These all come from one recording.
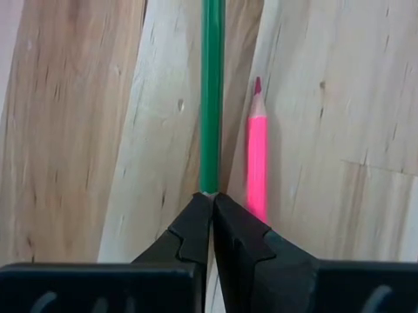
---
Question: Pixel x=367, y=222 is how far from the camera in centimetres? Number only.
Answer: 12.2

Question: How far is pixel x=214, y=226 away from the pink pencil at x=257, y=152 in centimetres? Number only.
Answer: 3.3

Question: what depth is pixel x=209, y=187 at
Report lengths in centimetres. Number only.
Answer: 10.3

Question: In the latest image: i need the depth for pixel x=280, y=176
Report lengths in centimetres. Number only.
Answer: 11.5

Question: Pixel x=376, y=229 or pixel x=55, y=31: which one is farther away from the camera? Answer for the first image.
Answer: pixel x=376, y=229

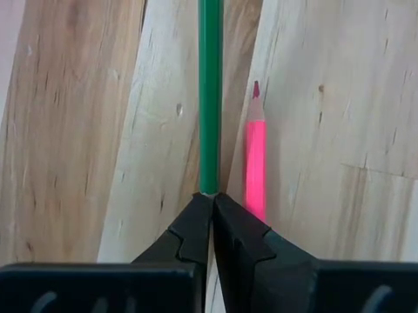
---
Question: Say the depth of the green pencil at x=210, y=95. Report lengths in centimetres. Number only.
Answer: 9.5

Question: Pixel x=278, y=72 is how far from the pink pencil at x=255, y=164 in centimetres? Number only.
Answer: 3.8

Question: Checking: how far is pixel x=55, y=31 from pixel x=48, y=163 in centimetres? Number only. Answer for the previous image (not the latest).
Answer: 4.9

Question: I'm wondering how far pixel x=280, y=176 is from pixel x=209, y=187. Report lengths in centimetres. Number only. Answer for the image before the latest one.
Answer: 3.1

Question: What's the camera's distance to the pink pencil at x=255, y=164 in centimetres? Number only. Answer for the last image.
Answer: 11.0

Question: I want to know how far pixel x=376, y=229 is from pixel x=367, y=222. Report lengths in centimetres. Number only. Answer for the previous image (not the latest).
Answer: 0.5

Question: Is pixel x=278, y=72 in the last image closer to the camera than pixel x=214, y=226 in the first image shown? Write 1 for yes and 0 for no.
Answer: 0

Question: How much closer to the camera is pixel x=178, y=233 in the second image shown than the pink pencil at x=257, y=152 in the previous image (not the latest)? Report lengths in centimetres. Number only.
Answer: 3.6

